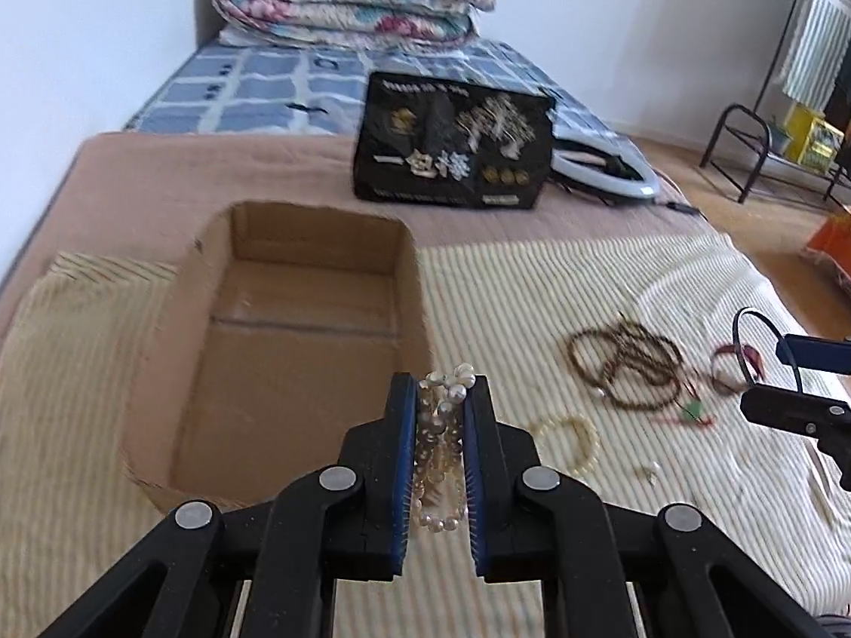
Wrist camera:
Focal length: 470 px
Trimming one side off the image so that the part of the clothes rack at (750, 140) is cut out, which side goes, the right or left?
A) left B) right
B
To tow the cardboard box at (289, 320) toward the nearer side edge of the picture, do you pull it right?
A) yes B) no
B
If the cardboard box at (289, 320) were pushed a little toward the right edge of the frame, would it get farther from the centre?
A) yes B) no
B
